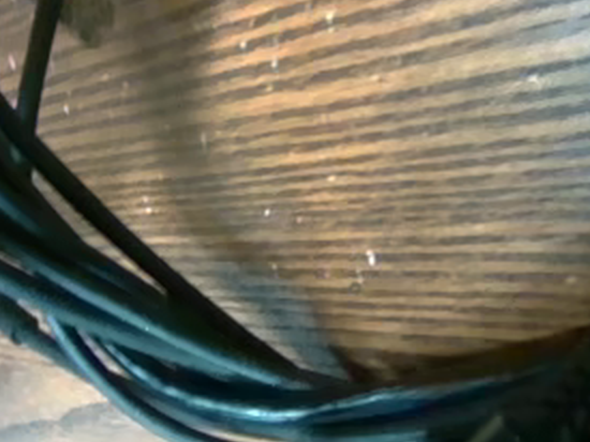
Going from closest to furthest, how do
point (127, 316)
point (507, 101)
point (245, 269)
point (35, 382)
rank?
point (507, 101)
point (127, 316)
point (245, 269)
point (35, 382)

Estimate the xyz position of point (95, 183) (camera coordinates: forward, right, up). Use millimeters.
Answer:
(156, -43, 8)

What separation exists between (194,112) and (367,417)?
62 millimetres

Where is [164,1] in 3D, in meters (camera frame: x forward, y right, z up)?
(0.125, -0.023, 0.038)

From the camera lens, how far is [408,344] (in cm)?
11.4

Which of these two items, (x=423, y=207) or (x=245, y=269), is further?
(x=245, y=269)

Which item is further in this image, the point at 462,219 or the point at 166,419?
the point at 166,419

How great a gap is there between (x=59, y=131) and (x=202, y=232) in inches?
1.78

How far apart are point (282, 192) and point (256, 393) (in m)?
0.035

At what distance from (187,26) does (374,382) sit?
69 mm

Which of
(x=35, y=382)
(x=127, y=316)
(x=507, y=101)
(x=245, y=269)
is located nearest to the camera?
(x=507, y=101)

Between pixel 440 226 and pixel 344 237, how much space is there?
0.018 meters

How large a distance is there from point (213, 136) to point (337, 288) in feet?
0.117

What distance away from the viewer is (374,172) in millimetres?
108

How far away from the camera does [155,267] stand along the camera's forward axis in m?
0.122

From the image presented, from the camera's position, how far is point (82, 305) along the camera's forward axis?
11.1cm

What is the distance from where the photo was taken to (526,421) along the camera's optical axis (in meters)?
0.087

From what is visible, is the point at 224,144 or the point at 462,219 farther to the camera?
the point at 224,144

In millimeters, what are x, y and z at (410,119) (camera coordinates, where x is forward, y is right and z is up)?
(101, 17, 15)

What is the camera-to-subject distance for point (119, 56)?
0.138 m

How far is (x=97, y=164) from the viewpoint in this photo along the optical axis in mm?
153

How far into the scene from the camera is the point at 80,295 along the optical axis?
0.359 feet

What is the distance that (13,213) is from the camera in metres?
0.104
